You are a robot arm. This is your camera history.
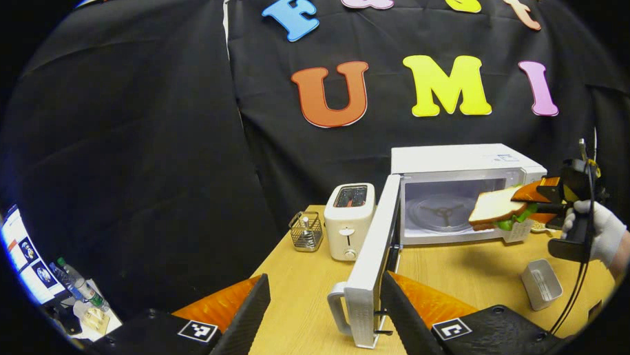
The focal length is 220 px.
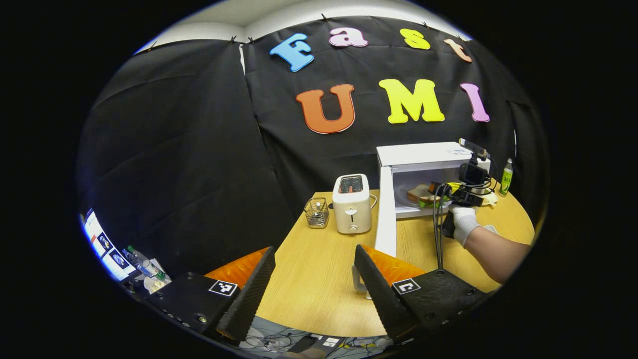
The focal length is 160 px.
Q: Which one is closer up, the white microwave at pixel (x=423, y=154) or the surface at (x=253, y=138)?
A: the white microwave at pixel (x=423, y=154)
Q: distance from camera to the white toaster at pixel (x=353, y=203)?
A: 45.4 centimeters
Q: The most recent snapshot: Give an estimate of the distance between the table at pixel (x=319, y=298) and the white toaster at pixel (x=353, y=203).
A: 31.9 centimeters
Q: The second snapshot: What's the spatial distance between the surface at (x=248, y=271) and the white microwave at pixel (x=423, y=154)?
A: 58.6 centimeters
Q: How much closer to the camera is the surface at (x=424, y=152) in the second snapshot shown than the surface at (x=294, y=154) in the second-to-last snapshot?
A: 41.2 centimeters
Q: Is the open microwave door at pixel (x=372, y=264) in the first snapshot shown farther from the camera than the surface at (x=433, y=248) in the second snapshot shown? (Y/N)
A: N
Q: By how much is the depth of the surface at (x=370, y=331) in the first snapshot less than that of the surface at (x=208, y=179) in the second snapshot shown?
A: 38.0 centimeters
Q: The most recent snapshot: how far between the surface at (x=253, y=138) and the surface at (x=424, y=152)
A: 79.0 centimeters
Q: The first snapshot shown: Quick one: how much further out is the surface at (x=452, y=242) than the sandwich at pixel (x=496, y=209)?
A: 20.5 centimeters
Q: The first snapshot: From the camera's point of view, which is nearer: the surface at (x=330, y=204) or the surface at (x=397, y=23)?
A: the surface at (x=330, y=204)
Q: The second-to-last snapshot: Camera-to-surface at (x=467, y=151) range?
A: 52.0 centimeters
